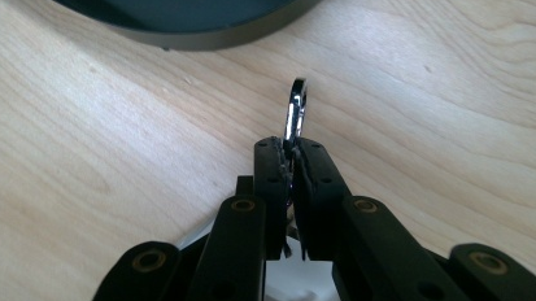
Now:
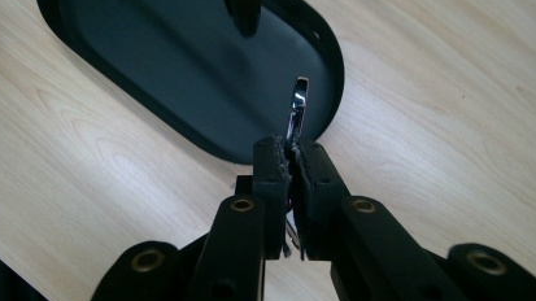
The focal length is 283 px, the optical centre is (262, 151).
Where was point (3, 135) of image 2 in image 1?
out of view
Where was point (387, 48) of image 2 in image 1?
out of view
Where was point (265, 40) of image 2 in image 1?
out of view
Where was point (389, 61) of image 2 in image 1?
out of view
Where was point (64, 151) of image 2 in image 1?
out of view
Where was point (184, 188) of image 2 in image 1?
[71, 113]
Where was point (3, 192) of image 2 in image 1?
out of view
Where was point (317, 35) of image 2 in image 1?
out of view
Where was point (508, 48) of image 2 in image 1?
out of view
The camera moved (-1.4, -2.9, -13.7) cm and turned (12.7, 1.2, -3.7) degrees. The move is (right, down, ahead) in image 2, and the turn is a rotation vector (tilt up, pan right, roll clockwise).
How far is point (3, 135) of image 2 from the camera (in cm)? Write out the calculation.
Same point in image 1: out of view, so can't triangulate
Estimated depth ≈ 26.3 cm
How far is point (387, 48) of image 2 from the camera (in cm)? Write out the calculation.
Same point in image 1: out of view, so can't triangulate
Estimated depth ≈ 26.9 cm
